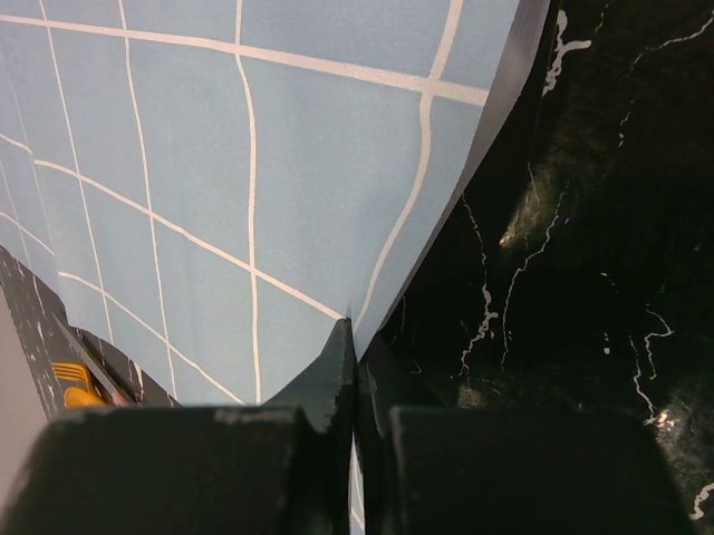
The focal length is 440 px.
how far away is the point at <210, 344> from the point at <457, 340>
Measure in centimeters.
About 15.0 centimeters apart.
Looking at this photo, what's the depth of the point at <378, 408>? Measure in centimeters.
Looks like 7.7 centimeters.
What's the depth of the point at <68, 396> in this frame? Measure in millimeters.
I'd estimate 406 millimeters.
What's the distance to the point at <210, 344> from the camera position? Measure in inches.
9.1 inches or so.
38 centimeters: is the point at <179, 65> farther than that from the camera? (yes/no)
no
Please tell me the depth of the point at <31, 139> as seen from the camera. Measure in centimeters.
29.7 centimeters.
